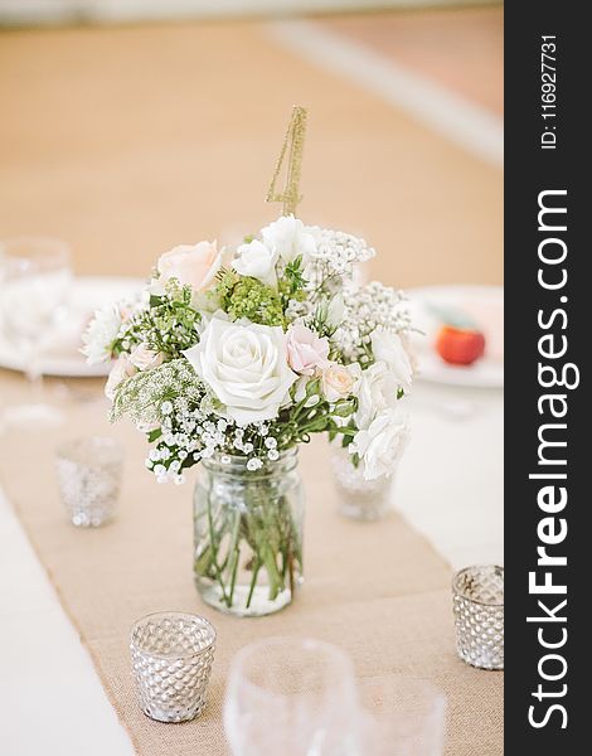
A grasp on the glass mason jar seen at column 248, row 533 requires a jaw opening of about 0.09 m.
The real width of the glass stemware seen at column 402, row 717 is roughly 0.06 m.
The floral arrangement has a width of 0.24 m.
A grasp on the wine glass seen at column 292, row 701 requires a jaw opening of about 0.08 m.
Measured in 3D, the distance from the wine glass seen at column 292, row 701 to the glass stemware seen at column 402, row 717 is 0.07 m.
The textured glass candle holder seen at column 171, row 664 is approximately 0.06 m in width.
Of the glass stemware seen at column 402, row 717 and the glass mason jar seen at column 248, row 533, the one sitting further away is the glass mason jar.
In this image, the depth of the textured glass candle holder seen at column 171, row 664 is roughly 1.56 m.
